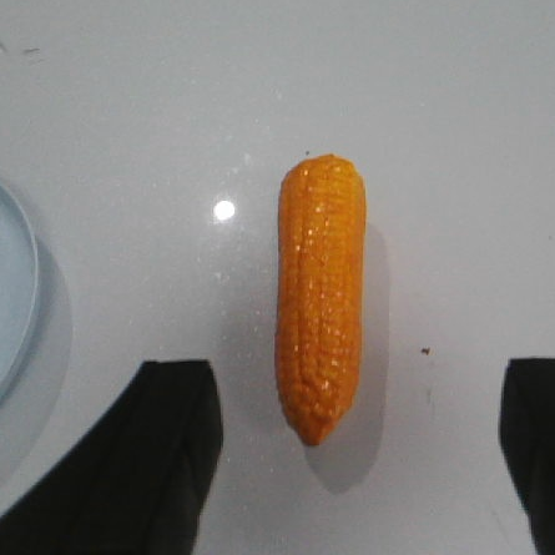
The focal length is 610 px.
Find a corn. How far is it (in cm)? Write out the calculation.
Pixel: (322, 193)
Opposite edges: (317, 444), (323, 156)
Size in the image = √((323 - 317)² + (444 - 156)²) = 288 px
True size ≈ 13.6 cm
Distance = focal length × true size / size in the image = 610 × 13.6 / 288 = 28.8 cm
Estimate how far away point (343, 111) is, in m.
0.37
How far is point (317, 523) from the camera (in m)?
0.27
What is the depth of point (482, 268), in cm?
32.4
